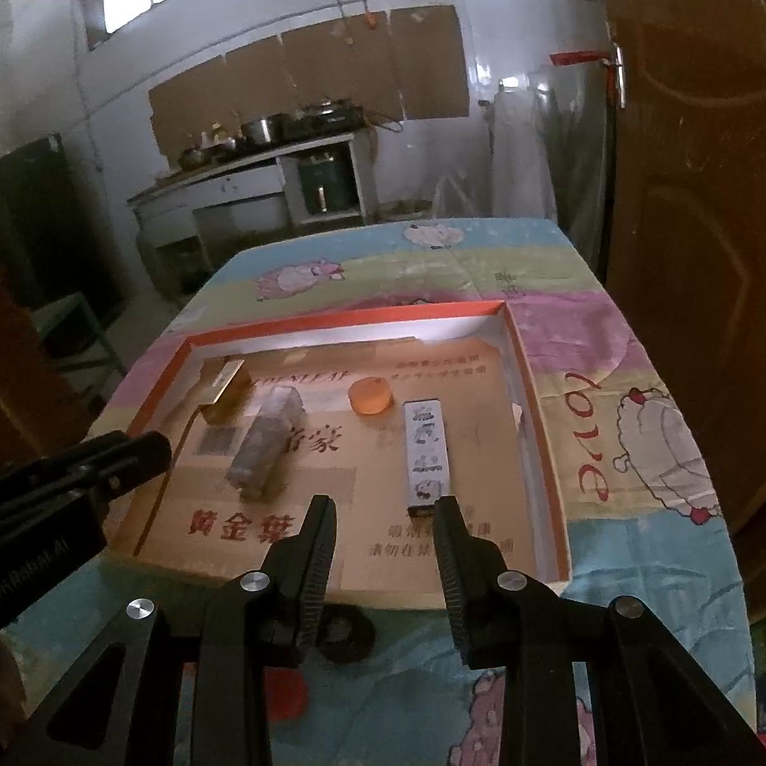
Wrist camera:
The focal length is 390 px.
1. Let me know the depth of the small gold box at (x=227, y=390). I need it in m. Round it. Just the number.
0.30
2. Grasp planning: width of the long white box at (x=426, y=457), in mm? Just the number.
24
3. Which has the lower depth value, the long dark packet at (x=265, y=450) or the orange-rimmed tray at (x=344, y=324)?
long dark packet
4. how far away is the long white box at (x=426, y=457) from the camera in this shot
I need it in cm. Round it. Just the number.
23
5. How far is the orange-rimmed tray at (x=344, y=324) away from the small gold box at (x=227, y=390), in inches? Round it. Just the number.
4
